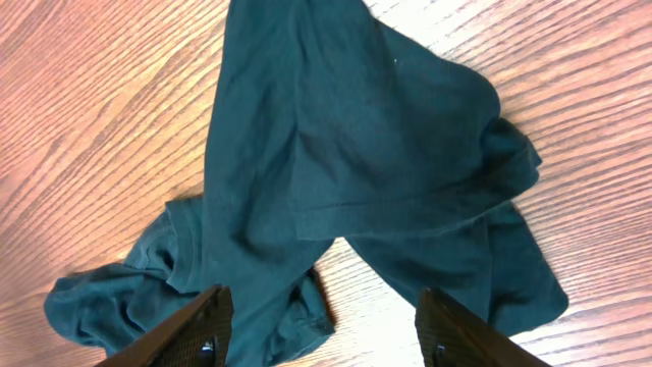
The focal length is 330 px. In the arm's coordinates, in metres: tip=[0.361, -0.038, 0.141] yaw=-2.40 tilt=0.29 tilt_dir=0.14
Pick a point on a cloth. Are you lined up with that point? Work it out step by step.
Cloth: at (365, 151)
Going straight down, the gripper lands at: (372, 183)
Offset right in the image ≈ -0.007 m
Offset up in the image ≈ 0.021 m
Image right, in the arm's axes = (cos(yaw), sin(yaw)) = (cos(-2.40), sin(-2.40)) = (-0.737, -0.675)
Image up, in the arm's axes = (-sin(yaw), cos(yaw)) = (0.675, -0.737)
Move = offset right · image right + offset up · image up = -0.007 · (-0.737, -0.675) + 0.021 · (0.675, -0.737) = (0.019, -0.011) m
Goal = tip + move = (0.361, -0.038) + (0.019, -0.011) = (0.380, -0.049) m
Distance to move = √(0.019² + (-0.011)²) = 0.022 m
Lined up (within 0.02 m)? 0.022 ≥ 0.02, so no
